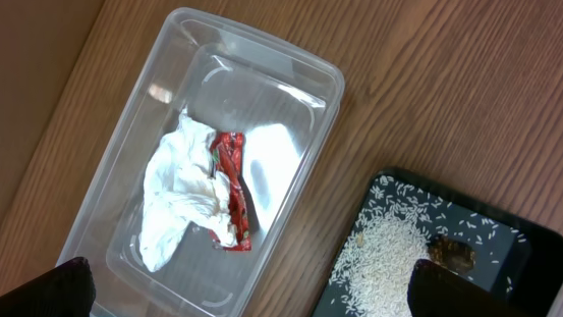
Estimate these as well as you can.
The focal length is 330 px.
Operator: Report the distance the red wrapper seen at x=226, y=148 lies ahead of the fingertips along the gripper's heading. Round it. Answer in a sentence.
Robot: In the pointing direction, the distance still to close between the jaws and the red wrapper seen at x=226, y=148 is 29 cm.
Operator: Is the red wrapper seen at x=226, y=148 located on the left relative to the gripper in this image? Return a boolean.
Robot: true
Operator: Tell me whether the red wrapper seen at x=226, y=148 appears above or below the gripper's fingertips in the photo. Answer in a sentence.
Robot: In the photo, the red wrapper seen at x=226, y=148 is above the gripper's fingertips.
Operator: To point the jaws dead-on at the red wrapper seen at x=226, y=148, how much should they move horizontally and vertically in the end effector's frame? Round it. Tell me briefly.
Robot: Go 3 cm to the left and 8 cm down.
